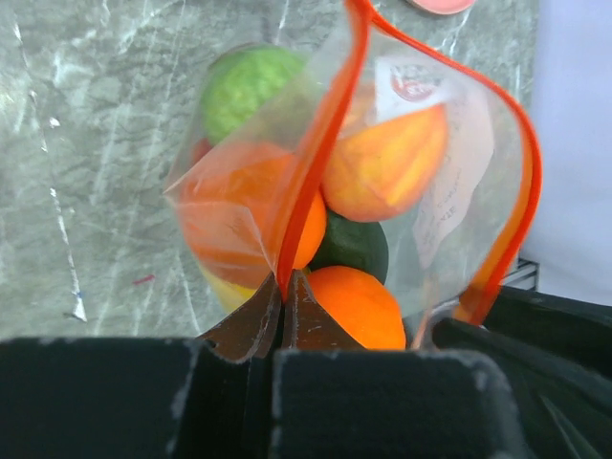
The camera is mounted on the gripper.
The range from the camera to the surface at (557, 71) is 545 mm.
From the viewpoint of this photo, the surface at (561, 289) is 610 mm away.
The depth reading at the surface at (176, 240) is 311 mm.
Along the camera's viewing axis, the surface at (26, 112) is 244 mm out.
